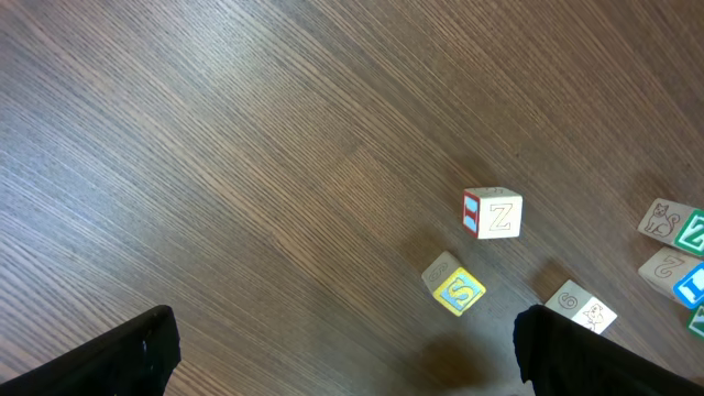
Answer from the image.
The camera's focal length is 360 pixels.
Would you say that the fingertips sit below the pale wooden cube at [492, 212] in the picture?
Yep.
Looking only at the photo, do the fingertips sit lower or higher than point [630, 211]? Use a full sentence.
The fingertips are lower in the photo.
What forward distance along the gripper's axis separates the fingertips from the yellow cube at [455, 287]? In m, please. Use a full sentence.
The along-axis distance from the fingertips to the yellow cube at [455, 287] works out to 0.130 m.
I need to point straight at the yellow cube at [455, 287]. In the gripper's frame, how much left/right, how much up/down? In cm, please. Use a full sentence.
To center the yellow cube at [455, 287] on the tool axis, the gripper moves 7.3 cm to the right and 9.6 cm down.
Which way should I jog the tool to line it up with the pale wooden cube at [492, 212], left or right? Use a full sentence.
Horizontally, the pale wooden cube at [492, 212] is offset from the gripper to the right.
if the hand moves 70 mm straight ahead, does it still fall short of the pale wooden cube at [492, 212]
Yep.
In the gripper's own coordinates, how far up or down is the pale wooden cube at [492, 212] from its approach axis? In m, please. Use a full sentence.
The TCP, moving up or down in gripper coordinates to center on the pale wooden cube at [492, 212], needs to go 0.044 m down.
